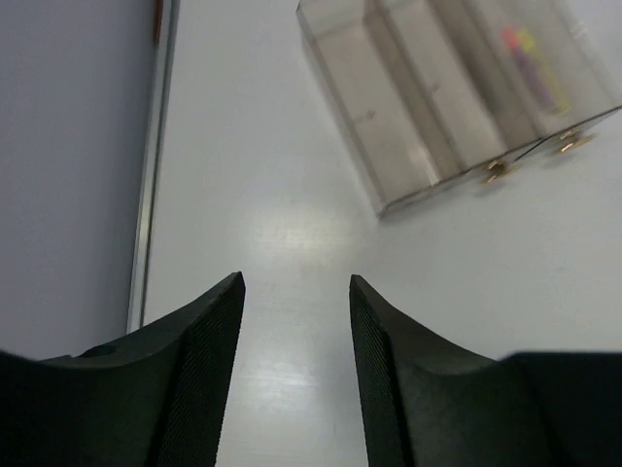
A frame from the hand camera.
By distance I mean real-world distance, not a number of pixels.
The segment joining the point at <336, 29> and the point at <431, 167> has a length of 19.4 cm.
The point at <226, 125> has a depth from the camera of 44.2 cm.
The distance from the camera to the point at <100, 50> comes out to 39.9 cm.
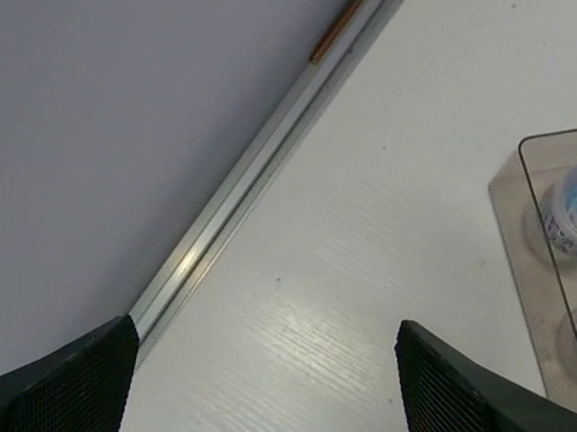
The segment joining the point at <203, 44> and the point at <468, 29> has a length of 23.6 cm.
The point at <482, 153> has a depth from the camera of 41.1 cm.
The distance from the camera to the point at <468, 29> comes out to 44.8 cm.
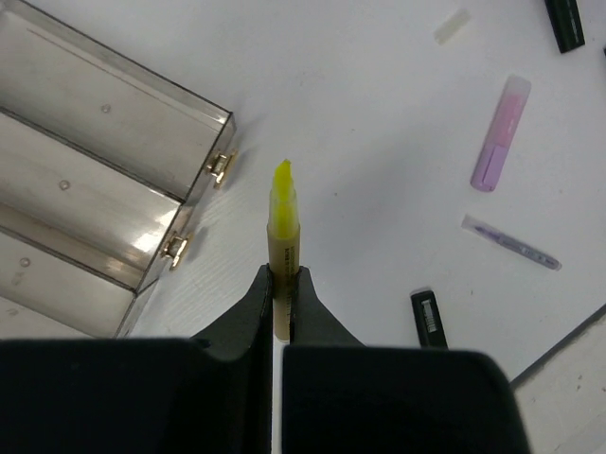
The segment joining the point at <311, 171> and the point at <582, 321> has a length of 34.4 cm.
The point at <554, 415> has a depth from the camera of 40.6 cm.
The distance from the camera to the point at <582, 321> comes out to 40.6 cm.
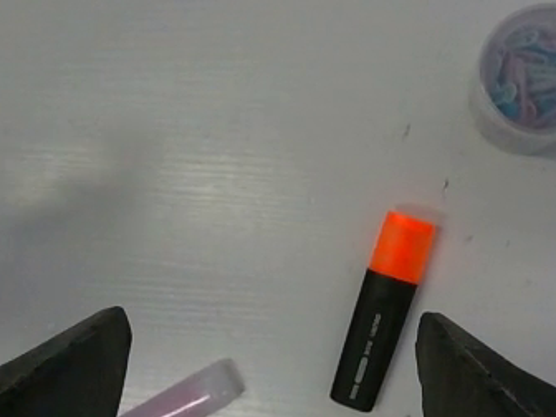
The segment joining the point at <439, 297> and the point at <275, 111> has a length of 13.5 cm.
The point at <73, 268> has a depth from the camera of 38.4 cm.
The distance from the camera to the point at <545, 60> comes out to 29.4 cm.
